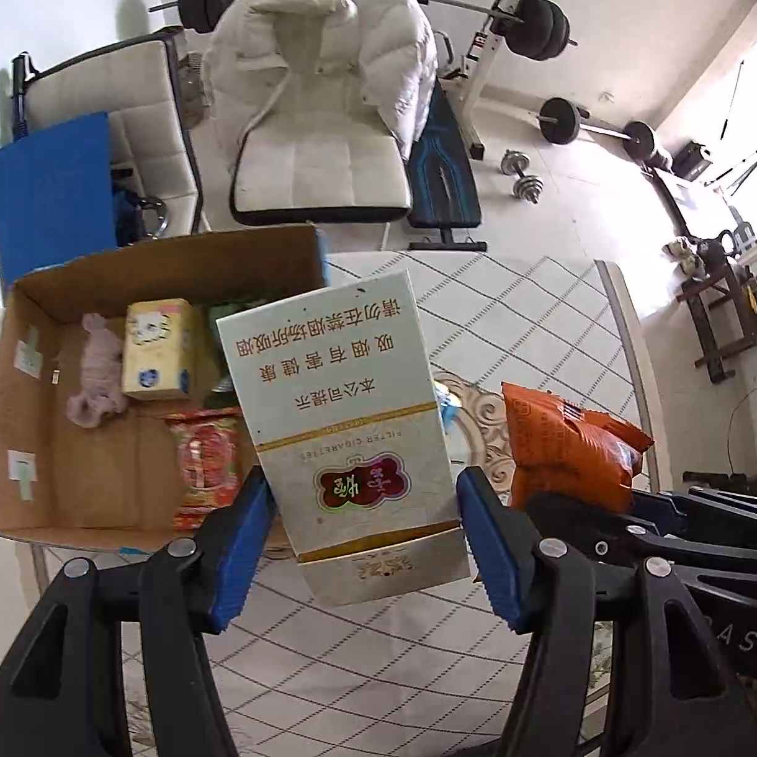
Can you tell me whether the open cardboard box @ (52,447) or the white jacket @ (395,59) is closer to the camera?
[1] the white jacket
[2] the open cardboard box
2
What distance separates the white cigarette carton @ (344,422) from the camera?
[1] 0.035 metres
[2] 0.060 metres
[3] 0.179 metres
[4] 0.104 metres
4
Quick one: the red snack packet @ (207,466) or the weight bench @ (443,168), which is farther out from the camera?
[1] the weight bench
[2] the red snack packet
1
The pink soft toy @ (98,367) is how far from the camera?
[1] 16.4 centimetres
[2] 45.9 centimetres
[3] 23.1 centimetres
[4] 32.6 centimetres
4
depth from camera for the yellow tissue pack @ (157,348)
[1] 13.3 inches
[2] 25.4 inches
1
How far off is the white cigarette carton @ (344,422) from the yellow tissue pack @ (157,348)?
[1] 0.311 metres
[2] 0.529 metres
1
